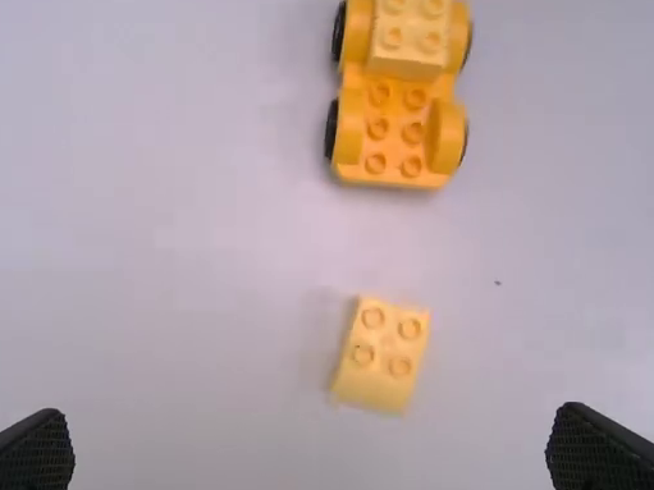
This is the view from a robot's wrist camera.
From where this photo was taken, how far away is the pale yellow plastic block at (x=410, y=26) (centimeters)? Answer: Roughly 20.9 centimetres
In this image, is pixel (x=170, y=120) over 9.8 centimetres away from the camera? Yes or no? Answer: Yes
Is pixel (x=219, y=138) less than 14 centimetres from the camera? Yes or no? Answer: No
